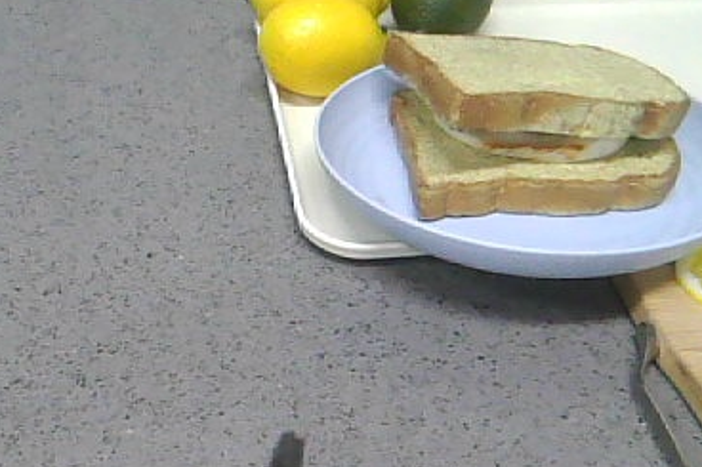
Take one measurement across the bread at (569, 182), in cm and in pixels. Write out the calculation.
Actual size ≈ 13.0 cm
Opposite edges: (403, 152), (662, 199)
Size in the image = √((662 - 403)² + (199 - 152)²) = 263 px
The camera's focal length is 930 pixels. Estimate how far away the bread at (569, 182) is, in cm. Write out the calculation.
Depth = focal length · actual size / size in the image = 930 · 13.0 / 263 = 46.0 cm
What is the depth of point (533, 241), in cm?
45.9
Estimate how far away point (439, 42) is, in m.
0.492
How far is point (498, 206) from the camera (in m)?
0.467
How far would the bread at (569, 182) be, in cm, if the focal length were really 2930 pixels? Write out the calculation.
Depth = focal length · actual size / size in the image = 2930 · 13.0 / 263 = 144.8 cm
